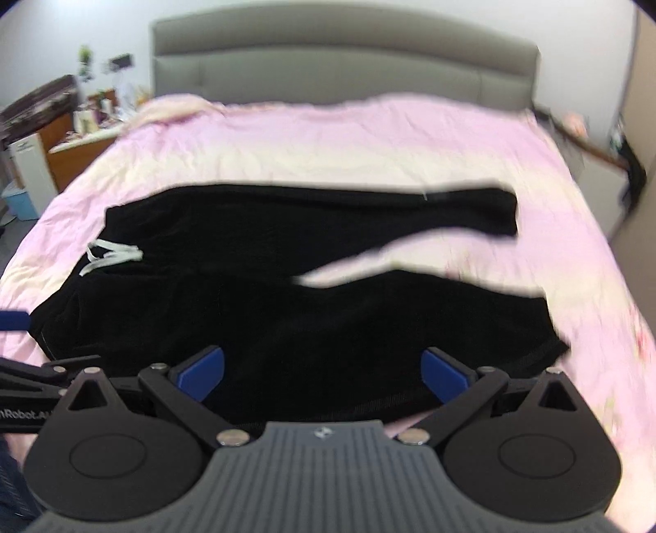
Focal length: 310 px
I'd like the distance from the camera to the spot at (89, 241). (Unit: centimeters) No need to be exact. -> 54 cm
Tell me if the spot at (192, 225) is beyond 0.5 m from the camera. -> yes
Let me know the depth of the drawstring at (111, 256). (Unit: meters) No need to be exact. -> 0.48 m
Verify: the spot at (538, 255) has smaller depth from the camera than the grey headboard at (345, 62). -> yes
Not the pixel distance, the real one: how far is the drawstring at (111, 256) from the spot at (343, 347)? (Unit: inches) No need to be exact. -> 19 in
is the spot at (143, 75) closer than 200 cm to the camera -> yes
